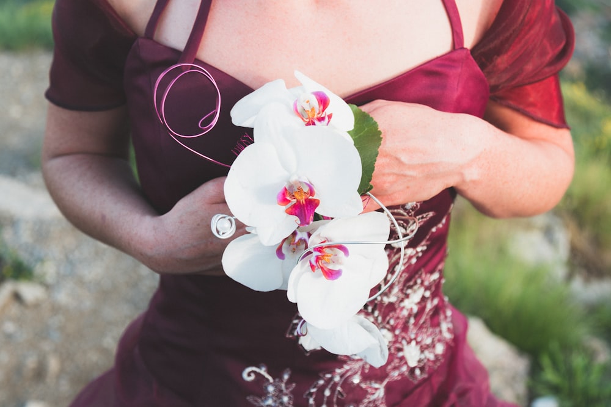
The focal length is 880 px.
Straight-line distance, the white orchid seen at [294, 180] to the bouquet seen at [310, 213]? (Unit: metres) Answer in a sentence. From the white orchid seen at [294, 180] to the bouquet seen at [310, 213] it is 0.024 m.
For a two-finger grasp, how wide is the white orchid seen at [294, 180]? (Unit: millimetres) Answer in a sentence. The physical width of the white orchid seen at [294, 180] comes out to 92 mm.
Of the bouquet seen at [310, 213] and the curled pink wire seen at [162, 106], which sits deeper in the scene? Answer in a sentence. Between the bouquet seen at [310, 213] and the curled pink wire seen at [162, 106], the more distant from the lens is the curled pink wire.
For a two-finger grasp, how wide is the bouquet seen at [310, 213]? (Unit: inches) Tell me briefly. Edge to edge, the bouquet seen at [310, 213] spans 4.6 in.
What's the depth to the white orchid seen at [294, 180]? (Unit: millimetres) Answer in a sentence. From the viewpoint of this photo, the white orchid seen at [294, 180] is 589 mm away.
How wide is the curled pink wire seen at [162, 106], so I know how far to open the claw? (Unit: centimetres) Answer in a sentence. The curled pink wire seen at [162, 106] is roughly 5.3 cm across.
